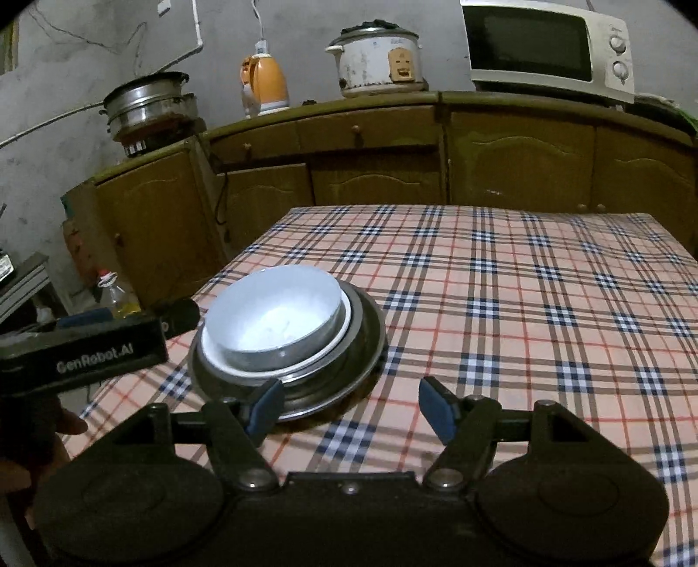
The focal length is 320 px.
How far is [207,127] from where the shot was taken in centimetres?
140.6

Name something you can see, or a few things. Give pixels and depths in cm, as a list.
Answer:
- checked tablecloth (524, 305): 35.6 cm

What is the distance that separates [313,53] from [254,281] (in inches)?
48.62

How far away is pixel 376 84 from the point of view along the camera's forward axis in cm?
77.5

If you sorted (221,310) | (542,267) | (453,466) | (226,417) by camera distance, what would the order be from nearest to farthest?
1. (453,466)
2. (226,417)
3. (221,310)
4. (542,267)

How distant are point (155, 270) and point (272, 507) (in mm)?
1259

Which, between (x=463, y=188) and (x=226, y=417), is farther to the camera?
(x=463, y=188)

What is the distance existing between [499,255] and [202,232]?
99.8 cm

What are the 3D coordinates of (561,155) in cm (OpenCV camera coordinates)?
(49.3, -35.3, 58.5)

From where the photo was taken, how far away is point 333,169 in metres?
0.842

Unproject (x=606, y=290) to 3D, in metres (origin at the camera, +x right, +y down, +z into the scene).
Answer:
(0.359, -0.021, 0.354)

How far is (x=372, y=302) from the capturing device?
0.355 meters

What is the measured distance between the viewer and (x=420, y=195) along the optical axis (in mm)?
796

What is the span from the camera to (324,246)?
54.9cm

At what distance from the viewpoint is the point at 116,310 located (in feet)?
3.263

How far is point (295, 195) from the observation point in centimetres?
92.1

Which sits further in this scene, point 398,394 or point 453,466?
point 398,394

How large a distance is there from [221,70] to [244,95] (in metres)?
0.645
